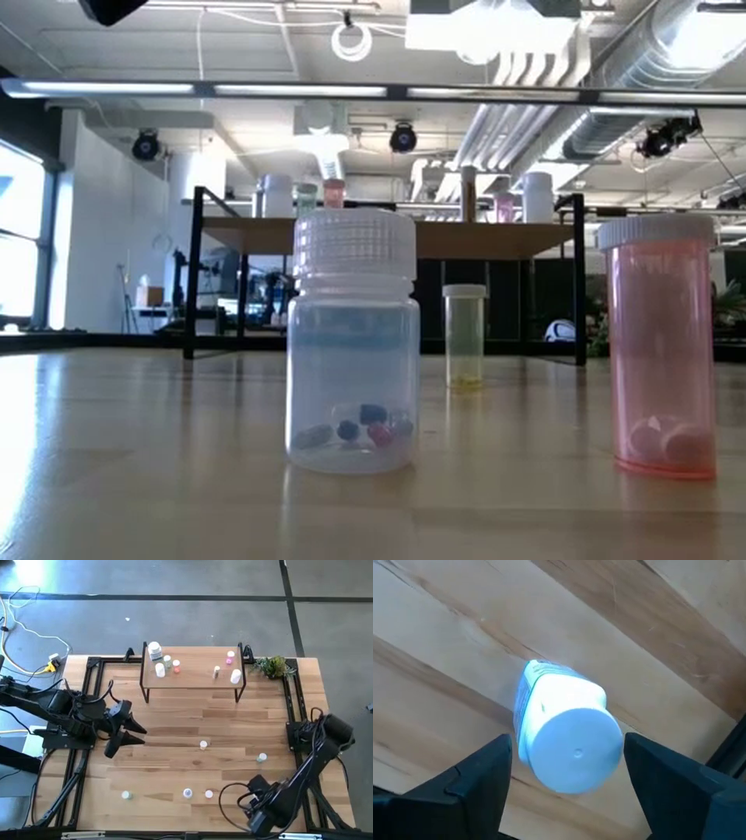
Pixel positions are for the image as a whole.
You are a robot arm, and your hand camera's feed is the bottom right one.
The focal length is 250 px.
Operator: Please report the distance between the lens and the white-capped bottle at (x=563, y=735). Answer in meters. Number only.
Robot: 0.091
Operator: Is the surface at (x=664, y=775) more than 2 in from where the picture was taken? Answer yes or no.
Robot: yes
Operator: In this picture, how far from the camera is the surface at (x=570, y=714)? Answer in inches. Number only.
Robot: 3.5
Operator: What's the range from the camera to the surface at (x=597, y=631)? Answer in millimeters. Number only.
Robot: 175
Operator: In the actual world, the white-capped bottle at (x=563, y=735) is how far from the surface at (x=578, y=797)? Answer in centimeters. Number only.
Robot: 13.9
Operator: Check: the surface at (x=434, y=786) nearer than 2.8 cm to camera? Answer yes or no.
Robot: no
